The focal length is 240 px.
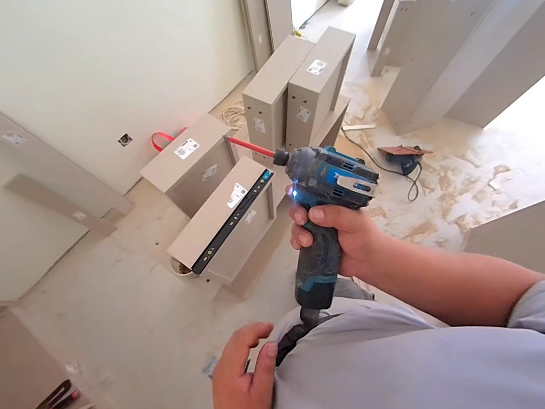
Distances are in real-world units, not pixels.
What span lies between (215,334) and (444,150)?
1.949 m

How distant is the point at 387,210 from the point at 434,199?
30.2 centimetres

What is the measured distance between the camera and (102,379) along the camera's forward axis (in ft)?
4.262

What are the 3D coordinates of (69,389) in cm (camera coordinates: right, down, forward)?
(-102.1, 93.1, 120.5)

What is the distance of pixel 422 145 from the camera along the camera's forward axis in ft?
5.777

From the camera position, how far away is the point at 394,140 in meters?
1.789

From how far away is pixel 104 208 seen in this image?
5.040 feet

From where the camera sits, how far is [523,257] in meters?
1.361

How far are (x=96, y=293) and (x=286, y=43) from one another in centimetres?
164.7

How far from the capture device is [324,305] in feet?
1.035

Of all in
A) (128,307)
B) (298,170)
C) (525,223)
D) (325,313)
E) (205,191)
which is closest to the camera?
(298,170)

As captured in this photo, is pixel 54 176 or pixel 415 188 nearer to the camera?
pixel 54 176

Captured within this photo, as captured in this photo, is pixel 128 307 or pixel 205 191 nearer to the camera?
pixel 205 191

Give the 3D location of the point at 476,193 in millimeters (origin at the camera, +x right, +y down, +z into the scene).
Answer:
(1386, -74, 1626)

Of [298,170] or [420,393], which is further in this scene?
[298,170]

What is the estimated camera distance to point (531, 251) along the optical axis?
4.296 ft

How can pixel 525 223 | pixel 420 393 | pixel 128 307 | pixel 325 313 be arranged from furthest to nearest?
pixel 128 307 → pixel 525 223 → pixel 325 313 → pixel 420 393

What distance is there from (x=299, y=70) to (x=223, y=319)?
1.284 m

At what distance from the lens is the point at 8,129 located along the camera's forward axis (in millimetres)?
1012

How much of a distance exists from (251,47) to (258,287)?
6.055 ft

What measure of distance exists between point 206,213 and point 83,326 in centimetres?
134.8

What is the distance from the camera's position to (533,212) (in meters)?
1.175

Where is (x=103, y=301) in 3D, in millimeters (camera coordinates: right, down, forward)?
(-1005, 579, 1426)
